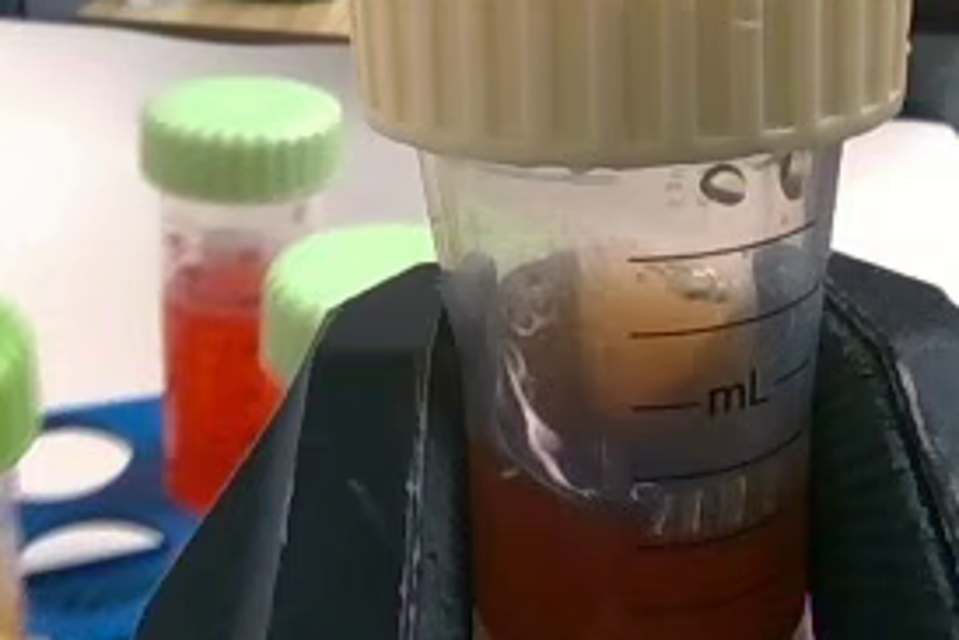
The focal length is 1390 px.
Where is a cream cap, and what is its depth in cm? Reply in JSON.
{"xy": [561, 12], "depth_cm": 6.7}
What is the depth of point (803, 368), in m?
0.079
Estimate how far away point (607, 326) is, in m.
0.075
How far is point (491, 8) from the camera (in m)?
0.069
